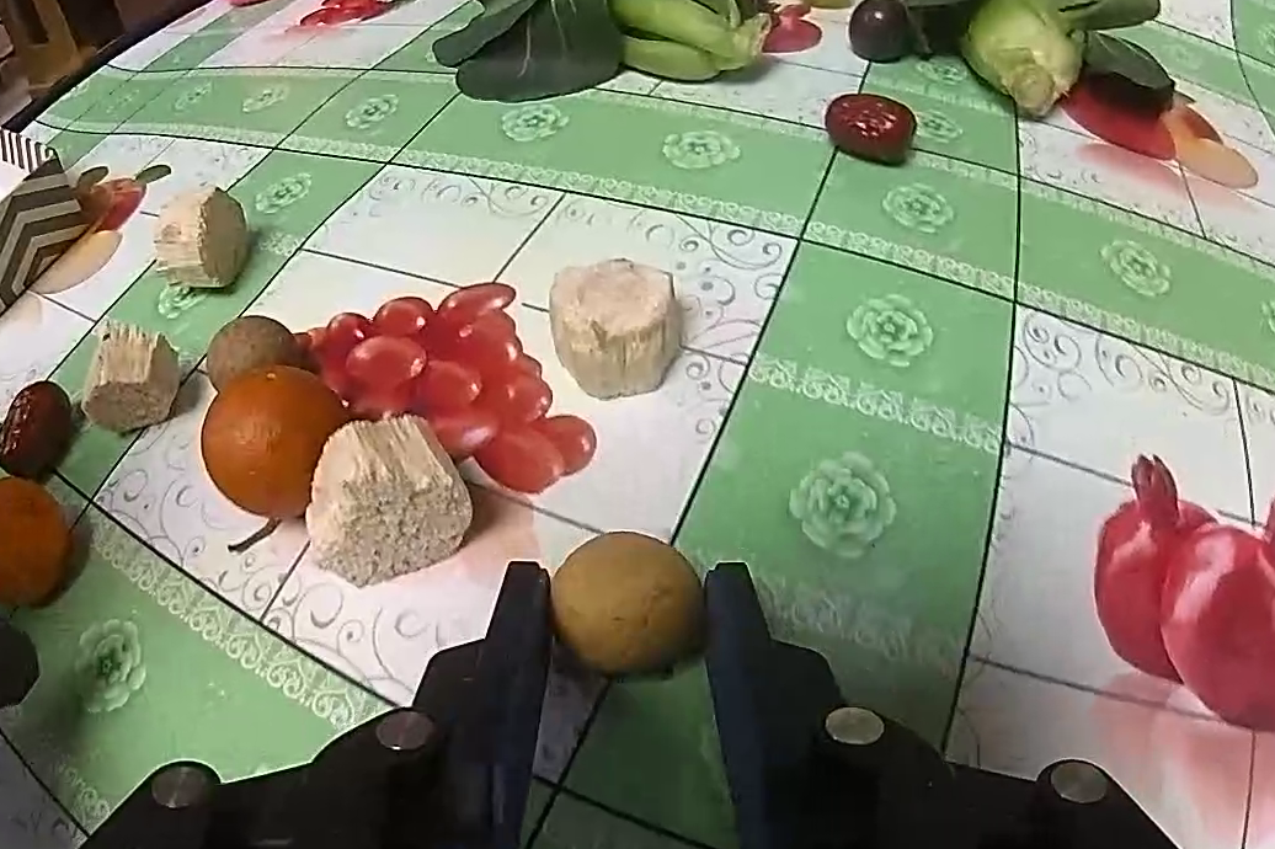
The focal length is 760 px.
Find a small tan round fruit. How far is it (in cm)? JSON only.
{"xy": [625, 589], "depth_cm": 10.8}
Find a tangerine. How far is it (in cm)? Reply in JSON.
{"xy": [263, 434], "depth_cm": 12.9}
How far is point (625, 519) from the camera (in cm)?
14.1
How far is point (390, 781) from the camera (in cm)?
6.9
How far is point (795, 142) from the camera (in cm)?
22.0
